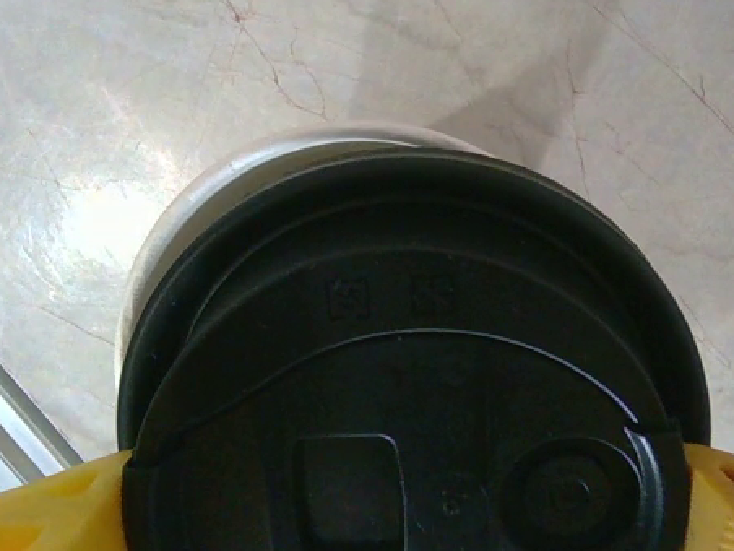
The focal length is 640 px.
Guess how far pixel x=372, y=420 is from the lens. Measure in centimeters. 8.2
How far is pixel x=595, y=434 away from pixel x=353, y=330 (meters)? 0.033
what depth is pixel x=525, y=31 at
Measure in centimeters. 19.2
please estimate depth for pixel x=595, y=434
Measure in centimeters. 8.0
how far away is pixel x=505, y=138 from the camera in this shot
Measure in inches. 7.9
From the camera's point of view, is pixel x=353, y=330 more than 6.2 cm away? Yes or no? Yes
